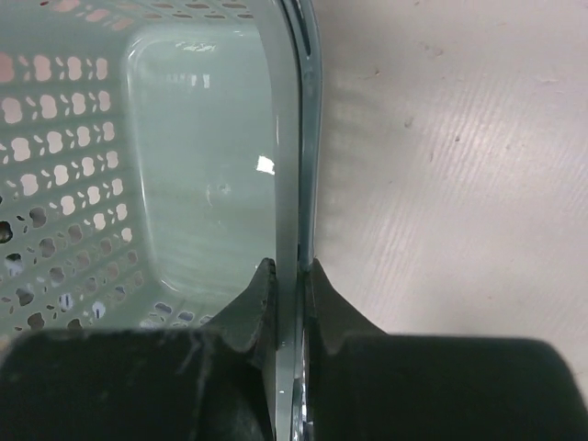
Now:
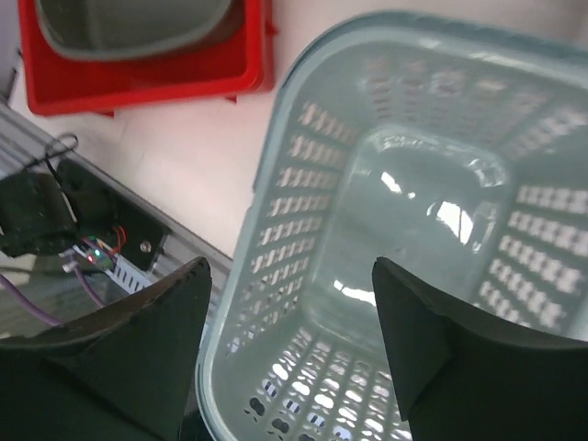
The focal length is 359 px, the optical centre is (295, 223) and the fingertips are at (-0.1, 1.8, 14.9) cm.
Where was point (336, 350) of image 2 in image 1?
[202, 314]
